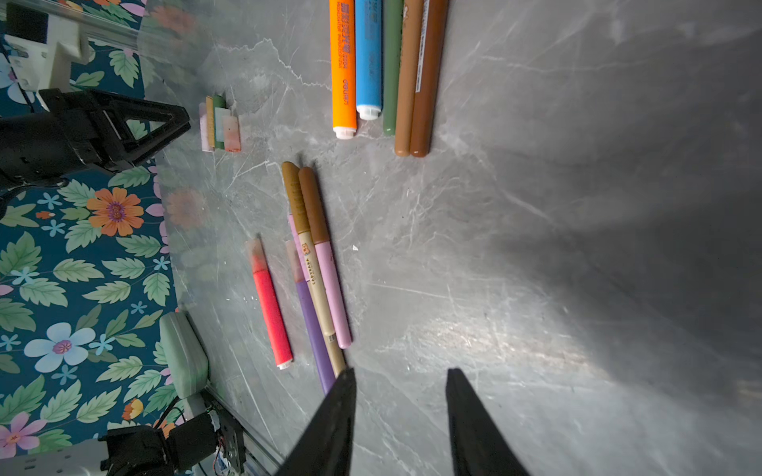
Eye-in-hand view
Based on the photo, which is closer to the gripper's fingertips: the brown cap at 310,194 or the red pen at 263,281?

the brown cap

Going by the photo, to move the brown pen at 432,32 to where the red pen at 263,281 is, would you go right or left?

left

For the brown cap at 310,194 to reach the brown pen at 432,32, which vertical direction in the image does it need to move?

up

To reach where the brown pen at 432,32 sits, must the brown cap at 310,194 move closer to the camera or farther from the camera?

closer

